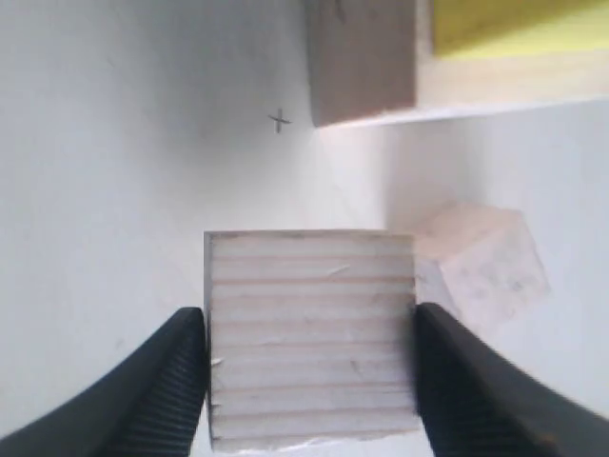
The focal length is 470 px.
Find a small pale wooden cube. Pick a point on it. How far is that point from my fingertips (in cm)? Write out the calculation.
Where the fingertips would meet: pixel (309, 341), depth ~ 12.0 cm
Small pale wooden cube: pixel (479, 267), depth ~ 17.8 cm
Forward = object depth - fingertip depth = 17.8 - 12.0 = 5.8 cm
Right of the fingertips ~ 6.5 cm
Down from the fingertips ~ -1.2 cm
Straight-line distance = sqrt(forward**2 + right**2 + down**2) = sqrt(5.8**2 + 6.5**2 + (-1.2)**2) = 8.8 cm
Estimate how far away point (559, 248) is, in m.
0.239
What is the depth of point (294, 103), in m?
0.190
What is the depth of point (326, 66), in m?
0.166
